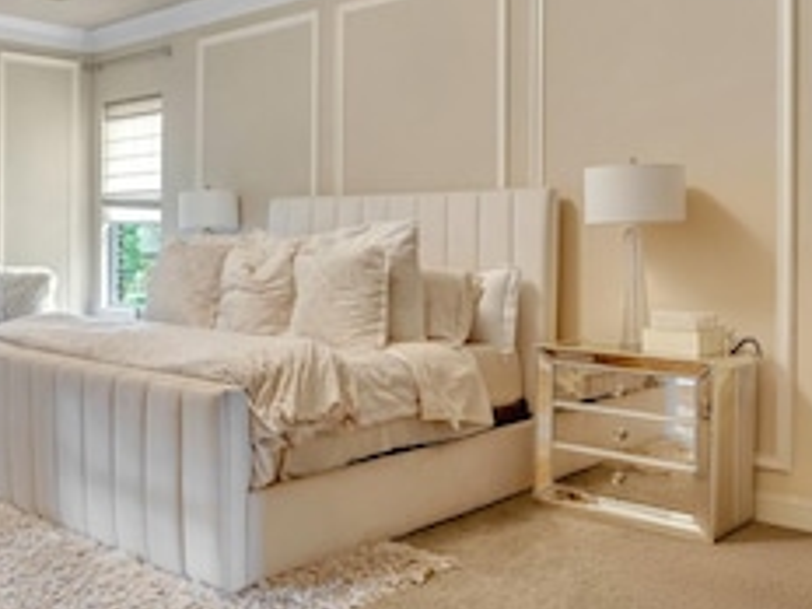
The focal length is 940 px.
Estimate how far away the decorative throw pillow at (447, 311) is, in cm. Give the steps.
Edges: (451, 271), (451, 343)
Actual size ≈ 30.8 cm
Apparent size = 343 - 271 = 72 px
Distance from the camera = focal length · actual size / apparent size = 940 · 30.8 / 72 = 402.1 cm
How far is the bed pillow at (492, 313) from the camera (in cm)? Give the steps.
Edges: (502, 267), (497, 349)
Actual size ≈ 35.7 cm
Apparent size = √((502 - 497)² + (349 - 267)²) = 82 px
Distance from the camera = focal length · actual size / apparent size = 940 · 35.7 / 82 = 409.2 cm
